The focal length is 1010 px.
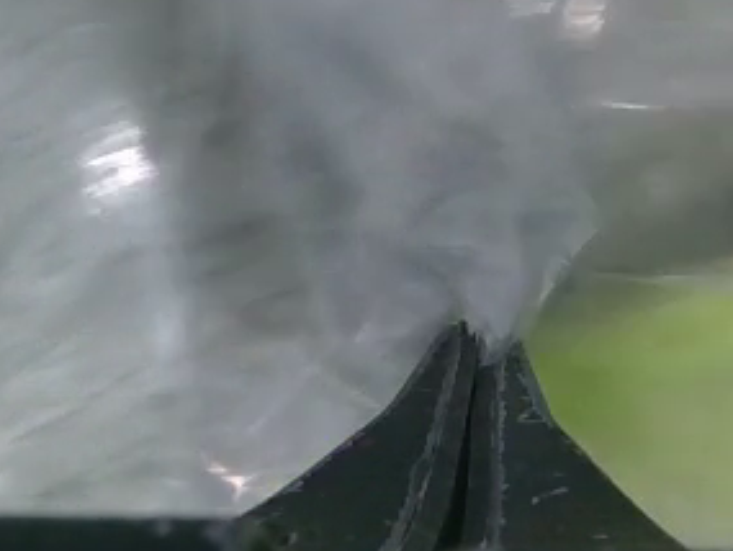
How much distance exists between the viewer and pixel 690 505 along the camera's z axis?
0.195m

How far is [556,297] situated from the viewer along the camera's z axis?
0.171 metres

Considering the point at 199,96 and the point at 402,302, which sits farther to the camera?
the point at 402,302

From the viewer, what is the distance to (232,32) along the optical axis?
14.2 centimetres

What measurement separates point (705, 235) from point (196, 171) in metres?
0.085

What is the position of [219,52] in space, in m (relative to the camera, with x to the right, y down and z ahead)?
(-0.020, -0.031, 0.143)

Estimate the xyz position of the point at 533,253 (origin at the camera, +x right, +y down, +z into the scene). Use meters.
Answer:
(0.028, -0.004, 0.166)

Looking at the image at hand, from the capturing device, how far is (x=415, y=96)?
0.150 meters

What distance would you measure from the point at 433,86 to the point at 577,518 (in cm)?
8.4

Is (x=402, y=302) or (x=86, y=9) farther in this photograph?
(x=402, y=302)

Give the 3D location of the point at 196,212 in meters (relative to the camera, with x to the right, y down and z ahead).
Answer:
(-0.025, -0.010, 0.156)

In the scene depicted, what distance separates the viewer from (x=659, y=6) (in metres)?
0.146

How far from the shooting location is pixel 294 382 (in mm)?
175

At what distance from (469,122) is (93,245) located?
59mm

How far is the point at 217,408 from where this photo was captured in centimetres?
17.5

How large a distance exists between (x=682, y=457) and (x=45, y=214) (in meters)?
0.121

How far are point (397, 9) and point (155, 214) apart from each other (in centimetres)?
4.7

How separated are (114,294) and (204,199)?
0.021 meters

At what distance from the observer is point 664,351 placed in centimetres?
17.8

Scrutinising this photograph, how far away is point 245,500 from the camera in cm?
18.7
